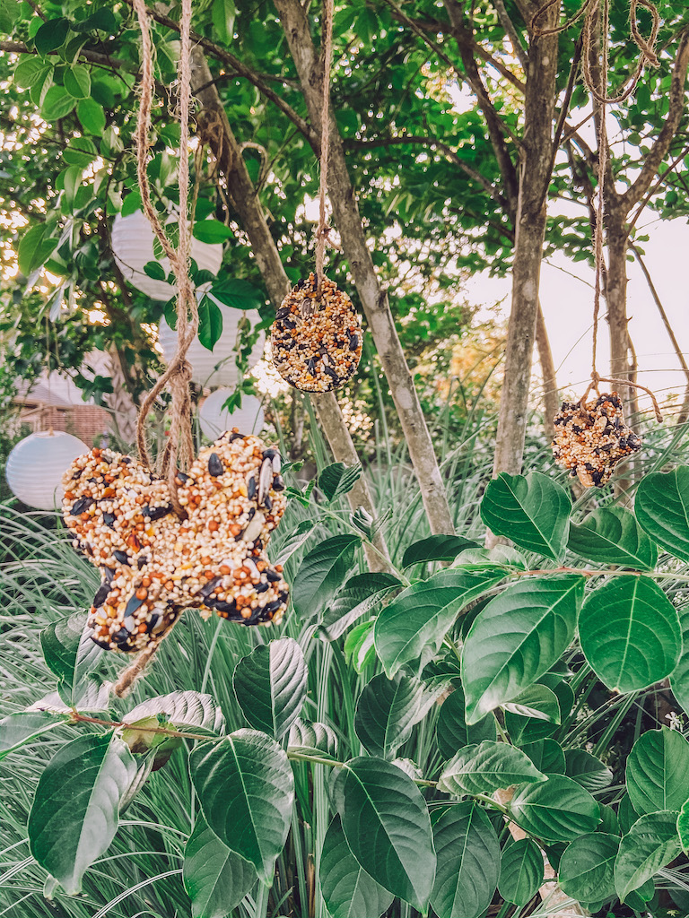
camera-to-round bird seed ornament @ (316, 337) distance:
53 cm
the bird seed ornament @ (177, 545) ↔ the green leaf @ (78, 805) distance:
11 cm
the bird seed ornament @ (177, 545) depth value:
30 cm
closer to viewer point (42, 64) vs point (147, 554):
point (147, 554)
the round bird seed ornament @ (316, 337) distance from point (151, 610):
29 cm
straight-line distance point (42, 64) to point (147, 554):
43 cm
camera-to-green leaf @ (78, 805) distance:
27 cm
depth to point (187, 490):
30 cm
